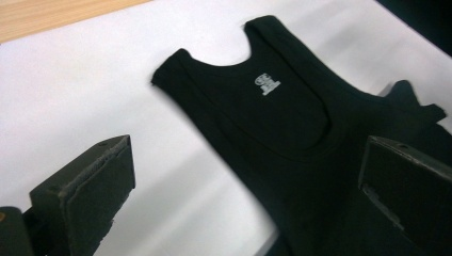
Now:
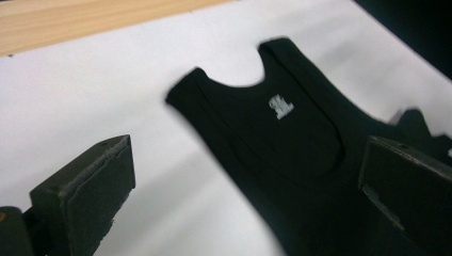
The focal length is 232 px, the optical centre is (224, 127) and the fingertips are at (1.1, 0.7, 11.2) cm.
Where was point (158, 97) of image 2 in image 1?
[144, 79]
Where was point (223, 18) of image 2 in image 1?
[208, 0]
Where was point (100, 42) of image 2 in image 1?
[86, 28]
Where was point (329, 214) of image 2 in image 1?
[315, 185]
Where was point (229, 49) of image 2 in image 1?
[214, 30]
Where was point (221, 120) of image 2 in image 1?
[206, 99]
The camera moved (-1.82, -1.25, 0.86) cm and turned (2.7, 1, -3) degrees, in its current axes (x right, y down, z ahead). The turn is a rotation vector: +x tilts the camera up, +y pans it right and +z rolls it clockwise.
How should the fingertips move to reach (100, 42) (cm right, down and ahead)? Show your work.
In image 1: (86, 28)
Lens distortion: small, but the parallax is too slight for a reliable depth
Depth ≈ 23.5 cm
Right of the camera ≈ -12.7 cm
Down from the camera ≈ -8.7 cm
From the fingertips = (right, down, depth) - fingertips = (-12.7, -8.7, 23.5) - (1.1, 0.7, 11.2) = (-13.8, -9.4, 12.3) cm
Between the fingers? no
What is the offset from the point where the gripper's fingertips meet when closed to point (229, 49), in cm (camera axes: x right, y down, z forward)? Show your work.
In image 1: (214, 30)
Lens distortion: small
Without the rotation = (214, 30) rotated by (-2.7, -1, 3) degrees = (215, 42)
Shift in x = 215 - 229 = -14 px
Pixels from centre = 215 - 224 = -9 px
Depth = (focal length · move right - pixels from centre · move ahead) / shift = (232 · (-1.82) - (-9) · 0.86) / (-14) = (-422.24 - (-7.74)) / (-14) = -414.5 / (-14) = 29.6 cm
Right of the camera = (x - centre x) · depth / focal length = (229 - 224) · 29.6 / 232 = 0.6 cm
Down from the camera = (y - centre y) · depth / focal length = (49 - 127) · 29.6 / 232 = -10.0 cm
From the fingertips = (right, down, depth) - fingertips = (0.6, -10.0, 29.6) - (1.1, 0.7, 11.2) = (-0.5, -10.7, 18.4) cm
Between the fingers? no
